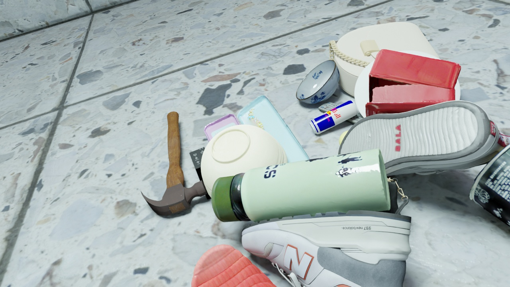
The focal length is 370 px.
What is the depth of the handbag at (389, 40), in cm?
83.1
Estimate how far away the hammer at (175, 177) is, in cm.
74.8
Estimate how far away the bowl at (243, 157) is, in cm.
60.3
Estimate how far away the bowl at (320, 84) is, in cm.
82.2
